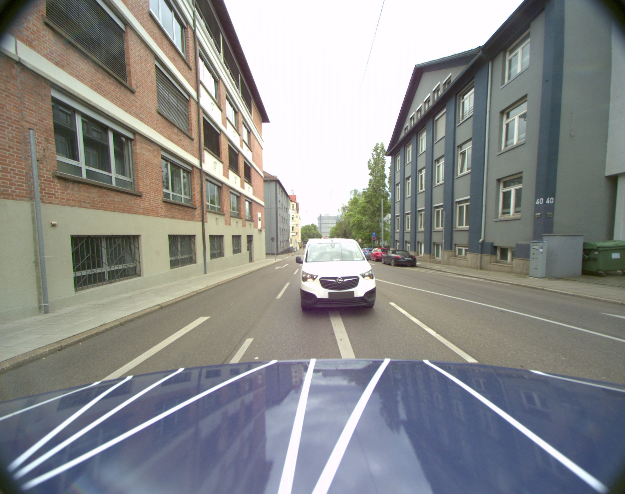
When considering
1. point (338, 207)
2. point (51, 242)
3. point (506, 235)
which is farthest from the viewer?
point (338, 207)

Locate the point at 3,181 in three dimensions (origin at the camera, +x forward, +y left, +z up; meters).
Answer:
(4.61, 6.51, 1.43)

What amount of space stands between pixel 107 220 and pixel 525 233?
17.5 metres

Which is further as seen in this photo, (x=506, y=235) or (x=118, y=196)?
(x=506, y=235)

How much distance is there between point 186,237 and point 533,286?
15669 mm

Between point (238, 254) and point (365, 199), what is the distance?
3466cm

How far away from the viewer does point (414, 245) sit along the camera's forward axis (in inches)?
896

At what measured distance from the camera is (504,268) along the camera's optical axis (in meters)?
11.9

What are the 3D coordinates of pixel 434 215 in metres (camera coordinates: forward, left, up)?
(19.15, -10.53, 2.96)

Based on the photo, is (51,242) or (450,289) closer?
(51,242)

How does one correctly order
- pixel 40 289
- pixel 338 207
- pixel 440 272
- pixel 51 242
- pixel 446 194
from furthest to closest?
pixel 338 207, pixel 446 194, pixel 440 272, pixel 51 242, pixel 40 289

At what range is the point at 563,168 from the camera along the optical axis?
9798mm

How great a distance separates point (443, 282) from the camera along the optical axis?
1021cm

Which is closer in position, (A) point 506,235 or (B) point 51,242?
(B) point 51,242

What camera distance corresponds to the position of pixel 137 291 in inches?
314

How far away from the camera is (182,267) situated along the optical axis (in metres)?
11.0

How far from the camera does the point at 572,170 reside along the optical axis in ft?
32.0

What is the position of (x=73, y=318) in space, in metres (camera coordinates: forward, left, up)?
(5.35, 5.85, -1.67)

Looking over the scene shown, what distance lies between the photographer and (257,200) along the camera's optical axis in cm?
2531

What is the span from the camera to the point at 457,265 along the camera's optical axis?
1579 centimetres

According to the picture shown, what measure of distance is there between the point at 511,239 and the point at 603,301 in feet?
19.0

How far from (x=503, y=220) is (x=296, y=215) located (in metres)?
68.5

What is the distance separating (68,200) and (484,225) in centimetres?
1850
